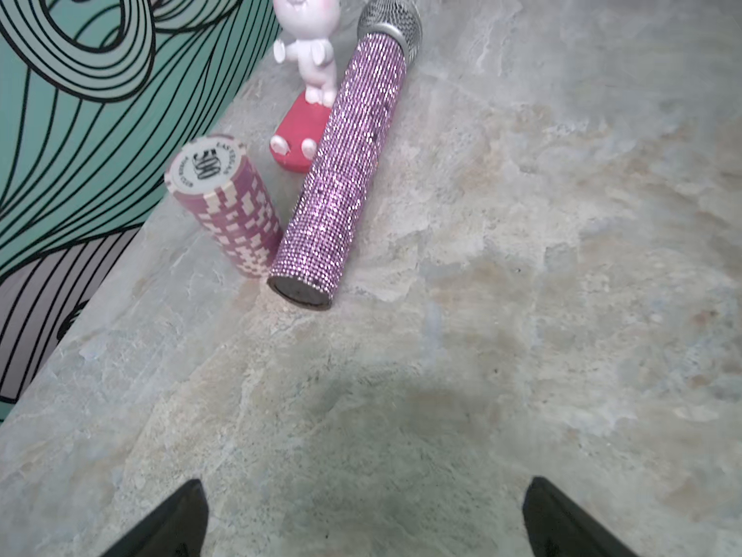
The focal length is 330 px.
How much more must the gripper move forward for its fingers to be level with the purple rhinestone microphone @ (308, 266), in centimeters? 9.8 centimeters.
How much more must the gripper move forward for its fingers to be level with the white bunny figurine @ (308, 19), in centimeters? 21.0 centimeters.
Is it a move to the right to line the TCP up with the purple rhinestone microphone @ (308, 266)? No.
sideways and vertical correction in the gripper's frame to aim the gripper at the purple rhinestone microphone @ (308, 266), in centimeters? Left: 3.0 centimeters, up: 2.5 centimeters.
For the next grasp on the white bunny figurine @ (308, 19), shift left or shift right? Left.
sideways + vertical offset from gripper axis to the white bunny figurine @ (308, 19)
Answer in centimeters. Left: 3.8 centimeters, up: 14.5 centimeters.
